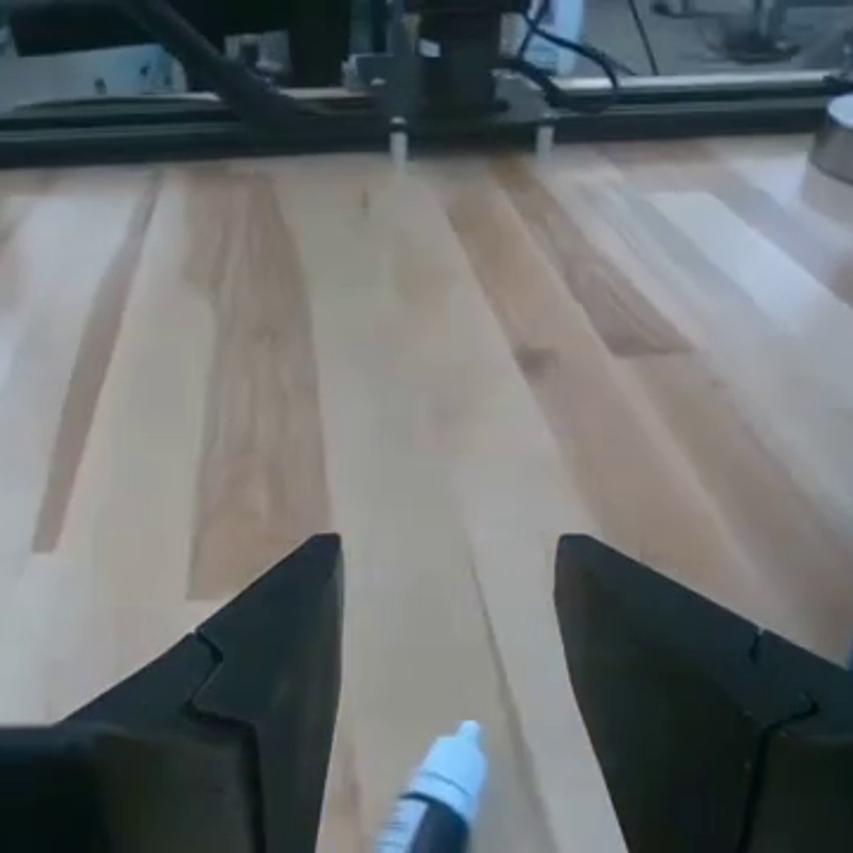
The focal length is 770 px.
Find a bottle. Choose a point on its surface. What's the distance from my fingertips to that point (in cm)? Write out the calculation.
Where the fingertips would meet: at (450, 563), depth ~ 10.9 cm
Bottle: at (446, 818), depth ~ 16.5 cm
Forward = object depth - fingertip depth = 16.5 - 10.9 = 5.6 cm
Right of the fingertips ~ 0.5 cm
Down from the fingertips ~ 6.5 cm
Straight-line distance = sqrt(forward**2 + right**2 + down**2) = sqrt(5.6**2 + 0.5**2 + 6.5**2) = 8.6 cm
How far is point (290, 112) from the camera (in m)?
0.54
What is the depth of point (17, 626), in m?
0.23
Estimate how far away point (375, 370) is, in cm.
33.2
